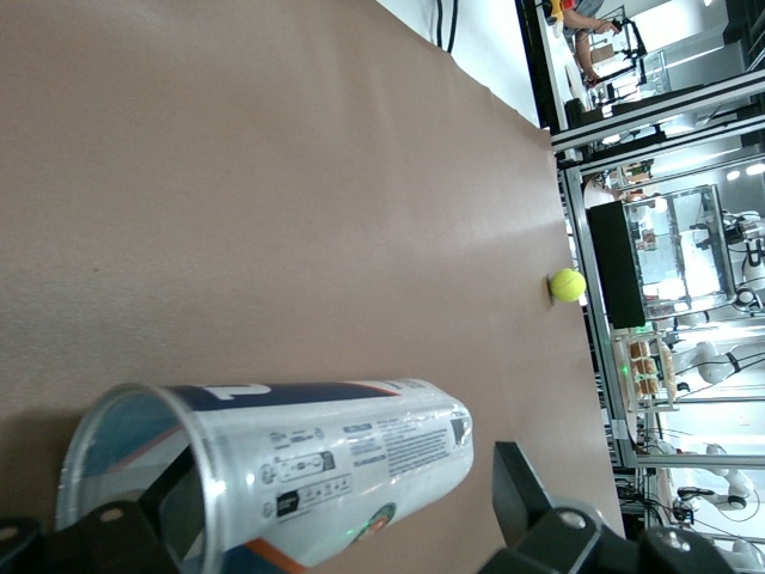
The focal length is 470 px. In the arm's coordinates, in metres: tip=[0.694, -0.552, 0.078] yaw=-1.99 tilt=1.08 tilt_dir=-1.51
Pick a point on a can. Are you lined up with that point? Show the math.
Can: at (308, 466)
Going straight down, the gripper lands at: (335, 467)
Error right in the picture ≈ -0.013 m
Error up in the picture ≈ 0.001 m
Picture right, in the arm's axes = (cos(yaw), sin(yaw)) = (cos(-1.99), sin(-1.99)) = (-0.407, -0.913)
Picture up, in the arm's axes = (-sin(yaw), cos(yaw)) = (0.913, -0.407)
Move = error right × picture right + error up × picture up = -0.013 × (-0.407, -0.913) + 0.001 × (0.913, -0.407) = (0.006, 0.011) m
New position = tip + move = (0.694, -0.552) + (0.006, 0.011) = (0.700, -0.541) m
Distance to move = √(0.006² + 0.011²) = 0.013 m
Lined up (within 0.02 m)? 0.013 < 0.02, so yes
